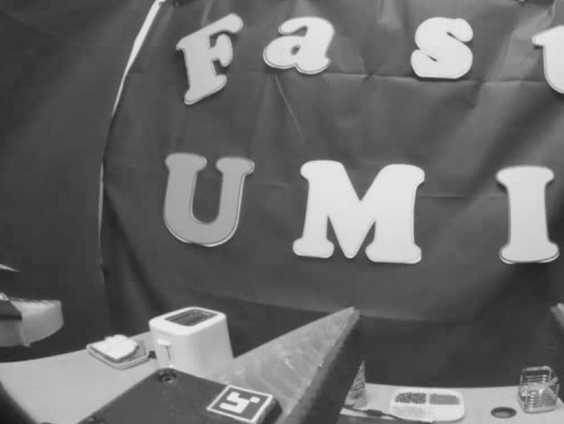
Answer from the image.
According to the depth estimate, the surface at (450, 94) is 954 millimeters from the camera.
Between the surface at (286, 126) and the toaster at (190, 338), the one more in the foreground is the toaster at (190, 338).
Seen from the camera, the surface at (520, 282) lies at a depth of 805 millimeters.
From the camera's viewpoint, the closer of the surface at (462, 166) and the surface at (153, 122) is the surface at (462, 166).
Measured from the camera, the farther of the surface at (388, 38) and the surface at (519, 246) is the surface at (388, 38).
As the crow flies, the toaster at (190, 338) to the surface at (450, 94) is 1055 millimeters.
